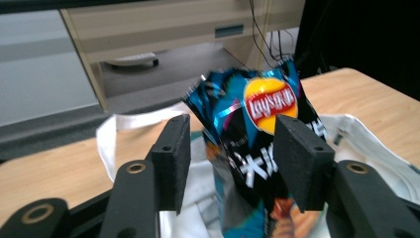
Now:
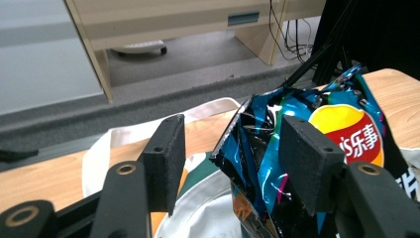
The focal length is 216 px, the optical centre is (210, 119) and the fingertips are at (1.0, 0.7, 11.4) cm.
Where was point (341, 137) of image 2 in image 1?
[265, 94]
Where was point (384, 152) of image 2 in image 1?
[298, 108]
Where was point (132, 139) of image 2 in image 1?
[135, 124]
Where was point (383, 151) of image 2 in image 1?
[298, 107]
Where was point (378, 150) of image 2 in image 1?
[294, 106]
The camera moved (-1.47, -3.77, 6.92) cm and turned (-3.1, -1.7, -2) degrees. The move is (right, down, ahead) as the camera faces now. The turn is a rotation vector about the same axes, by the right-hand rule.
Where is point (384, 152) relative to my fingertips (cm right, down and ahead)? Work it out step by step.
In image 1: (298, 108)
Lens distortion: small
Corrected for the turn = (298, 108) rotated by (3.1, 1.7, 2) degrees = (306, 99)
Parallax in x = 306 − 384 = -78 px
Pixels from centre = 306 − 210 = 96 px
Depth = (focal length × move right − pixels from centre × move ahead) ÷ parallax = (216 × (-1.47) − 96 × 6.92) ÷ (-78) = (-317.52 − 664.32) ÷ (-78) = -981.84 ÷ (-78) = 12.6 cm
Right of the camera ≈ 10.3 cm
Down from the camera ≈ 2.0 cm
Offset = (right, down, depth) − fingertips = (10.3, 2.0, 12.6) − (1.0, 0.7, 11.4) = (9.3, 1.3, 1.2) cm
Would the fingertips close on that exact spot? no
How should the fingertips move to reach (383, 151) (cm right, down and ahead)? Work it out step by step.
In image 1: (298, 107)
Lens distortion: small
Corrected for the turn = (298, 107) rotated by (3.1, 1.7, 2) degrees = (307, 98)
Parallax in x = 307 − 383 = -76 px
Pixels from centre = 307 − 210 = 97 px
Depth = (focal length × move right − pixels from centre × move ahead) ÷ parallax = (216 × (-1.47) − 97 × 6.92) ÷ (-76) = (-317.52 − 671.24) ÷ (-76) = -988.76 ÷ (-76) = 13.0 cm
Right of the camera ≈ 10.6 cm
Down from the camera ≈ 2.0 cm
Offset = (right, down, depth) − fingertips = (10.6, 2.0, 13.0) − (1.0, 0.7, 11.4) = (9.6, 1.3, 1.6) cm
Would the fingertips close on that exact spot? no
